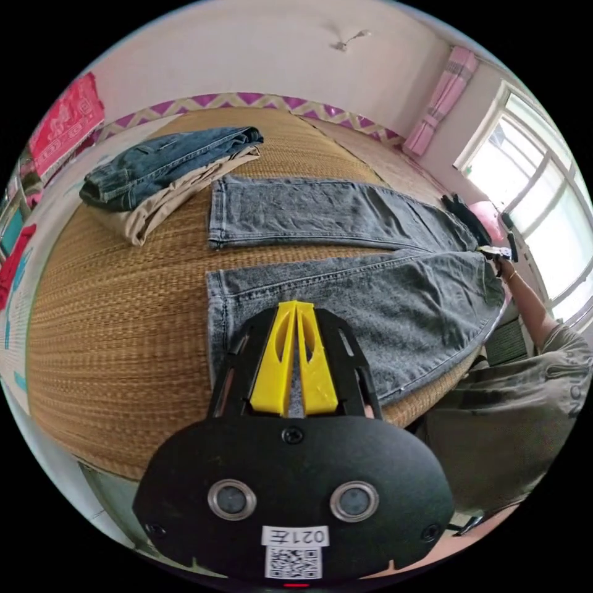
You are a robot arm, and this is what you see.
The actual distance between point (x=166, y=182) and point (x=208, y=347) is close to 14.5 inches.
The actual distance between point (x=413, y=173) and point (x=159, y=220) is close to 72.4 inches.
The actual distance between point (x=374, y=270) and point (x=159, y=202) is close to 18.5 inches.
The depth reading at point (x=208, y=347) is 7.7 inches.
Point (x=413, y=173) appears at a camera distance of 43.0 inches.
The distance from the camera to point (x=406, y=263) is 14.1 inches.
